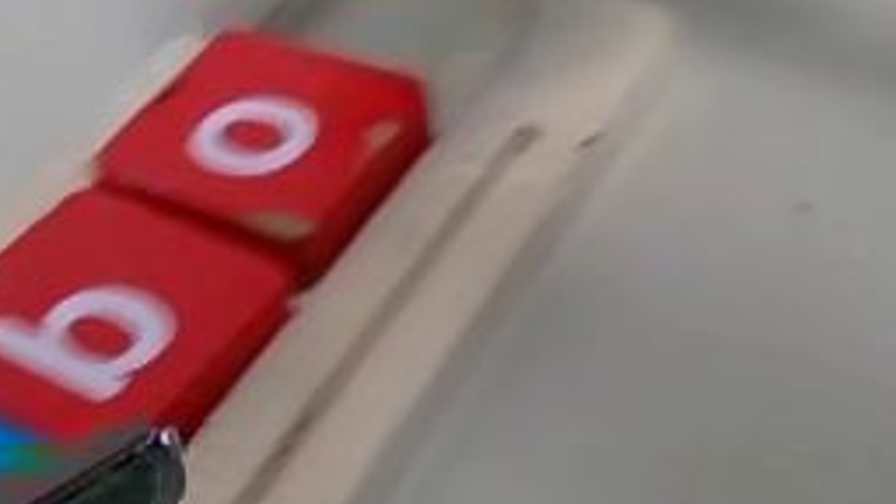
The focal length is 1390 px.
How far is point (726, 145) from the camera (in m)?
0.184
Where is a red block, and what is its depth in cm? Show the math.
Position in the image: (278, 141)
Endpoints: (173, 84), (388, 195)
Size in pixels = √((388 - 173)² + (195 - 84)²) = 242 px
Real size ≈ 3.2 cm
Distance from the camera = focal length · real size / size in pixels = 1390 · 3.2 / 242 = 18.4 cm
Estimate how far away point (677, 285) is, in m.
0.166
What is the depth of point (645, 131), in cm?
18.6
